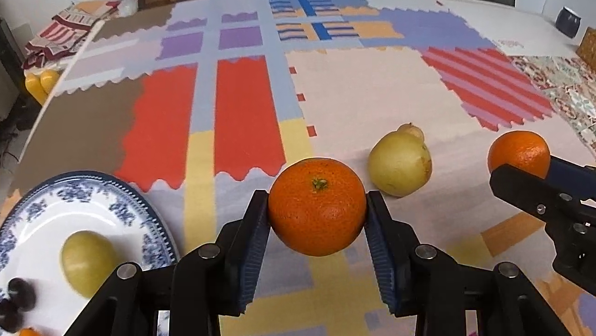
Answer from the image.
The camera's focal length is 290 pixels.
Prompt: Confirm or deny: the orange at (x=316, y=199) is wider than 20 millimeters. Write 1 for yes and 0 for no.
Response: 1

Prompt: how far apart the blue-and-white plate at (x=146, y=236) and the orange at (x=316, y=199)
(Unit: mm)
Response: 148

Prompt: Ranking the blue-and-white plate at (x=146, y=236) and the orange at (x=316, y=199) by distance from the camera, which comes out farther?
Response: blue-and-white plate

